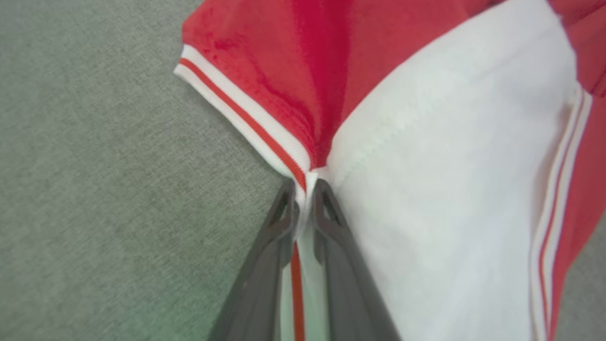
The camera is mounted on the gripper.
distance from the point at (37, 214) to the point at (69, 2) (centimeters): 11.0
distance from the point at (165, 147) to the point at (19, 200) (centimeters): 5.6
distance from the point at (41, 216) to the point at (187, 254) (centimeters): 5.5
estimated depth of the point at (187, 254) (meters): 0.089
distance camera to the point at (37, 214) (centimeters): 8.9
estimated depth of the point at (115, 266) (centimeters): 8.6
